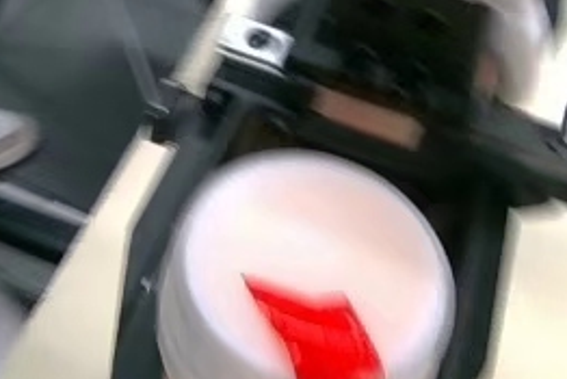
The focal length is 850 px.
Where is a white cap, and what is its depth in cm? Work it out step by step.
Position in the image: (306, 224)
Edges: (165, 271), (445, 346)
Size in pixels = sqrt((445 - 165)^2 + (346 - 271)^2) = 290 px
Real size ≈ 3.7 cm
Distance from the camera = focal length * real size / size in pixels = 850 * 3.7 / 290 = 10.8 cm
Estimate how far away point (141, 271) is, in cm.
14.2
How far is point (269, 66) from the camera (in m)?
0.17
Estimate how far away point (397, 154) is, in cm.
15.5
